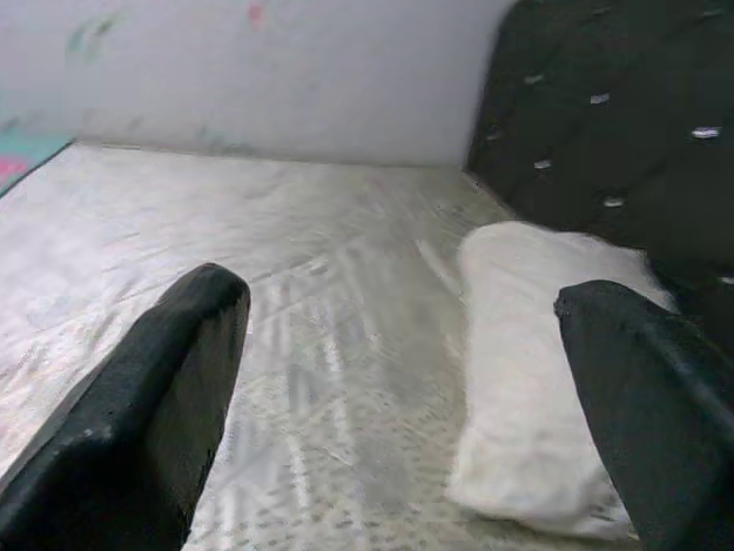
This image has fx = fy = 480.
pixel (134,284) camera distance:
82.7 cm.
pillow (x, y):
(531,358)
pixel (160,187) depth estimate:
119.6 cm.
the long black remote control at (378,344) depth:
Can't see any long black remote control.
